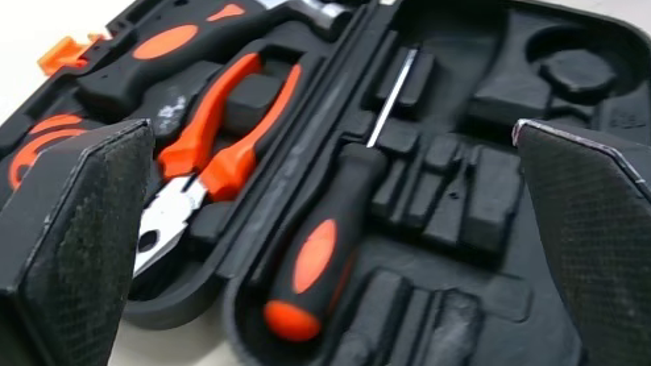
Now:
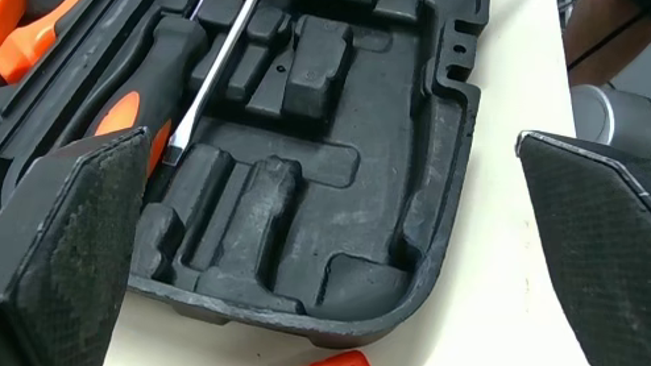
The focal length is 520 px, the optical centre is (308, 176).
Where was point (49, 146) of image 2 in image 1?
[255, 268]
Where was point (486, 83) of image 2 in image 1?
out of view
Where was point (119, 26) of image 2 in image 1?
[312, 152]
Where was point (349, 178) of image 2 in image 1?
[525, 312]
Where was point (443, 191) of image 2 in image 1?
hidden
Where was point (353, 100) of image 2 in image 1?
[524, 230]
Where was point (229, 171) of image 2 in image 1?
[409, 297]
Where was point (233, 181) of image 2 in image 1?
[414, 307]
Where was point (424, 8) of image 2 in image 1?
hidden
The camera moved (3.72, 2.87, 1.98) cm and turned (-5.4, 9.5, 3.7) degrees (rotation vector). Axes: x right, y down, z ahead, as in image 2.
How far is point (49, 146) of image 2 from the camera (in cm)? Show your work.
Same point in image 1: (255, 268)
Lens distortion: small
With the camera's turn undone = (255, 268) rotated by (5.4, -9.5, -3.7) degrees = (171, 226)
Shift in x = 171 - 49 = 122 px
Pixels from centre = 171 - 308 = -137 px
Depth = (focal length × move right - pixels from centre × move ahead) / shift = (520 × 3.72 - (-137) × 1.98) / 122 = (1934.4 - (-271.26)) / 122 = 2205.66 / 122 = 18.1 cm
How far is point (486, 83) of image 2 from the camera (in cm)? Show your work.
Same point in image 1: out of view, so can't triangulate
Depth ≈ 24.8 cm
